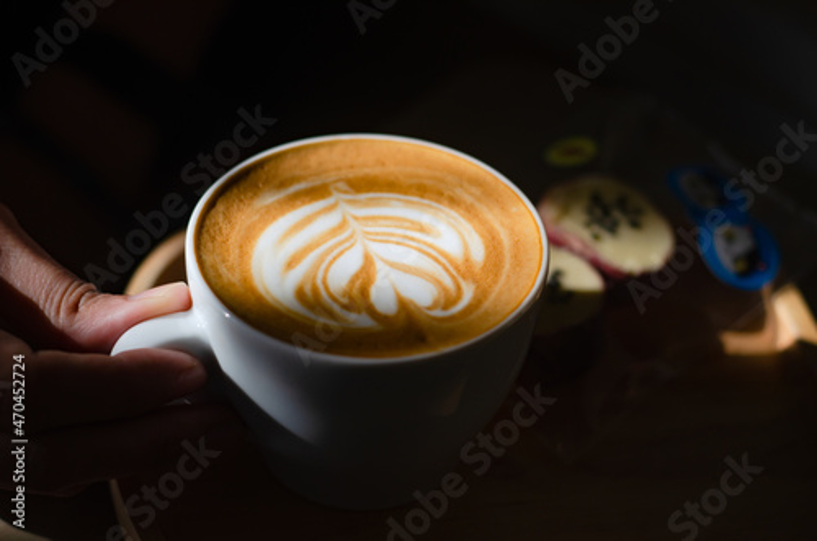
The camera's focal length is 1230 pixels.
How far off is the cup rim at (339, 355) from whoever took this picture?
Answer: 32.3 cm
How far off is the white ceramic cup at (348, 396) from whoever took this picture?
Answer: 32.6 cm
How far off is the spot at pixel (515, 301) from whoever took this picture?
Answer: 34.4 cm
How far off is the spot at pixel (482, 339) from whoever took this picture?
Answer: 32.8 cm
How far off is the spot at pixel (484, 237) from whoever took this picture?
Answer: 36.7 cm
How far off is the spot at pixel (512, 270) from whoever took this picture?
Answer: 35.5 cm
